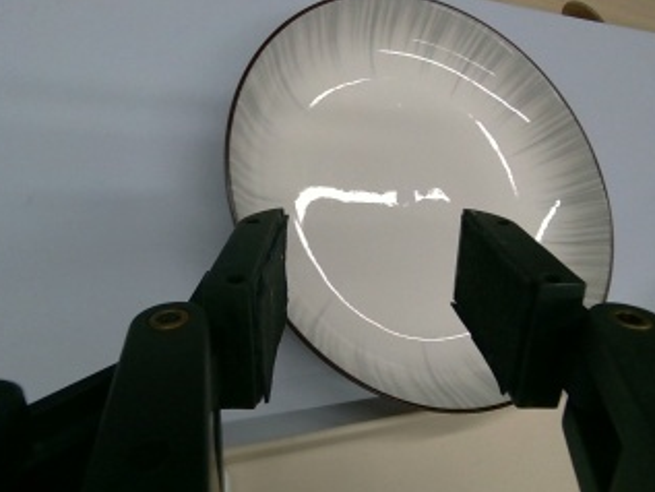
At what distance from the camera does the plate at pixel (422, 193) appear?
21.0 centimetres

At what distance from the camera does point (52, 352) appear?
15.1 centimetres

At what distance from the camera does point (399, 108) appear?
21.6 centimetres

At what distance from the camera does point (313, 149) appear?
19.5 centimetres

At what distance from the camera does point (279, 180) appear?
18.4 centimetres

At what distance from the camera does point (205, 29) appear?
20.0 centimetres

